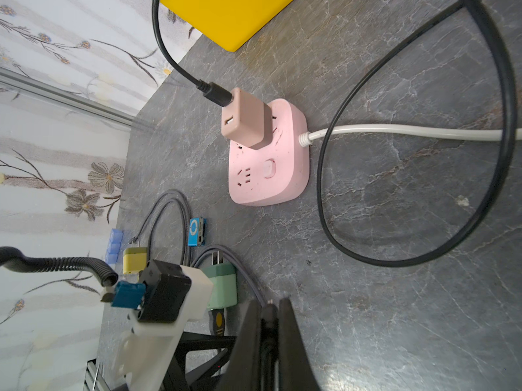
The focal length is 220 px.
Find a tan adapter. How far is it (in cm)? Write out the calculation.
Location: (245, 116)
Opposite edges: (222, 107), (272, 134)
Apparent size = √((272 - 222)² + (134 - 107)²) = 57 px
True size ≈ 5.3 cm
Distance from the camera = focal length · true size / apparent size = 220 · 5.3 / 57 = 20.5 cm
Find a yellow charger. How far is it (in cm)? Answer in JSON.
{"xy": [134, 254], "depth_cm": 45.4}
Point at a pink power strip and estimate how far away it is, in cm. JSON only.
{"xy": [269, 173], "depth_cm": 21.2}
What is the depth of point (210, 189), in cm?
34.5
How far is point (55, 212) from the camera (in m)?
0.652
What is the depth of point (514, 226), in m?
0.120
